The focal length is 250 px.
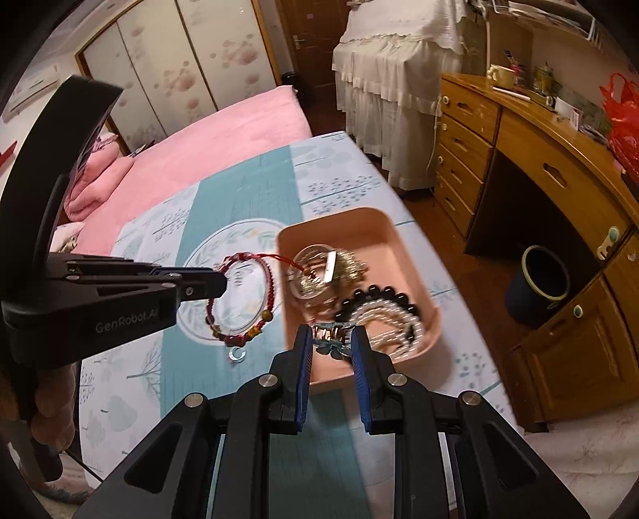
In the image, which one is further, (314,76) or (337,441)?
(314,76)

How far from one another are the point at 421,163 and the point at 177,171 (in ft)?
3.981

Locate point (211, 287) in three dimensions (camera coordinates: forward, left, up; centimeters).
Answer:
(15.2, 8.0, -0.9)

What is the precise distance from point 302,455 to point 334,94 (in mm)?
3560

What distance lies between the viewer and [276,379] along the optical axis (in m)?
0.078

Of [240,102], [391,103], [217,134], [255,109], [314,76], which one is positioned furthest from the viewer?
[314,76]

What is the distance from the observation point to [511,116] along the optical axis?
0.445 metres

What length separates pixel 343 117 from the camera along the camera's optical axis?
2.105m

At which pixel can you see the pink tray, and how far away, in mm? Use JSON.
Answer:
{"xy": [385, 261], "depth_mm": 281}

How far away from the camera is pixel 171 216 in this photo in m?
0.450

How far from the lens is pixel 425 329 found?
22.5 centimetres

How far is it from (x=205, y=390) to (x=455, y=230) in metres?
1.227

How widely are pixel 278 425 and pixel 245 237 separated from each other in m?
0.325

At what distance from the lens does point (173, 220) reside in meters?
0.437

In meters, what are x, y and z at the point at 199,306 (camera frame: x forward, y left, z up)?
(0.297, 0.177, -0.043)

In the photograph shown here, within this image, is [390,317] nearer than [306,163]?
Yes

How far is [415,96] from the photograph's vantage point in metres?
0.824

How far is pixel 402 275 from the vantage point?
26.5 centimetres

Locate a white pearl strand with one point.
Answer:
(399, 319)

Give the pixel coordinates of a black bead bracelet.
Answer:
[375,294]
